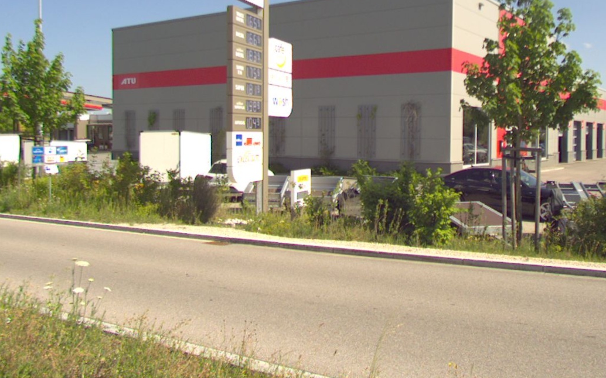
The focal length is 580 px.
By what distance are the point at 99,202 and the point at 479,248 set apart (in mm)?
9990

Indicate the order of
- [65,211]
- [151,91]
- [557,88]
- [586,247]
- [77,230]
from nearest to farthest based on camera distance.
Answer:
[586,247] → [557,88] → [77,230] → [65,211] → [151,91]

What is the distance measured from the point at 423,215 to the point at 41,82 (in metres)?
13.5

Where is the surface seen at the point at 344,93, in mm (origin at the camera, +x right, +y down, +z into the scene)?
(2102, -4644, 29073)

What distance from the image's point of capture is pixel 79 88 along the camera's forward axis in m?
19.7

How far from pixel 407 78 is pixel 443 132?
3.09m

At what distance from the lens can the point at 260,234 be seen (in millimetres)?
11186

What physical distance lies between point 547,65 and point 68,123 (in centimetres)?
1527

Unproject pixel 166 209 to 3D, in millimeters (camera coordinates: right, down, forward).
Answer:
(-3192, 460, 14182)

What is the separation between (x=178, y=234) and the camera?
11.0m

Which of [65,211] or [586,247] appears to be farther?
[65,211]

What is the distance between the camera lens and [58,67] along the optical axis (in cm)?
1839

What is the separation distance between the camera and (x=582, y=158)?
168 ft

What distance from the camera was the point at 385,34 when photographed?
89.7ft

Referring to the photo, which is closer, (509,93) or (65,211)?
(509,93)

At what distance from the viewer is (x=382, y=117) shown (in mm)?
27775

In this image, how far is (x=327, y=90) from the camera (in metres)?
29.7

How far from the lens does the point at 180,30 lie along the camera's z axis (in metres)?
36.3

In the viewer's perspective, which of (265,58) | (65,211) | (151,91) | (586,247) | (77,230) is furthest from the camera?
(151,91)

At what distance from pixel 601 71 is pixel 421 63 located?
55.5 feet

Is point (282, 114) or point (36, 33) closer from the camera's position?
point (282, 114)

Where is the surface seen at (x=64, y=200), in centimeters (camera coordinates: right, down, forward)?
(-635, 27, 1628)

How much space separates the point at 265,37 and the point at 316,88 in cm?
1654
